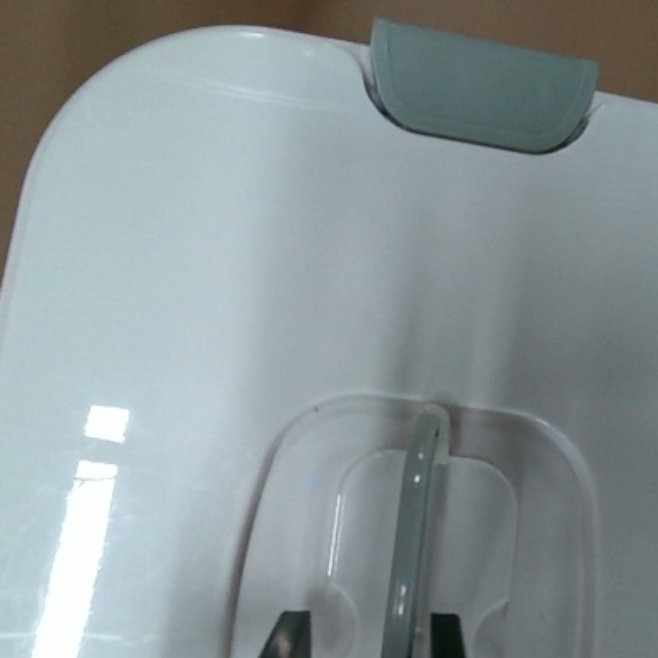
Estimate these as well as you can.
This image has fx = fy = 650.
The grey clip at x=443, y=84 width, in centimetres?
3.5 centimeters
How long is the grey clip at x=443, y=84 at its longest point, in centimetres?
7.7 centimeters
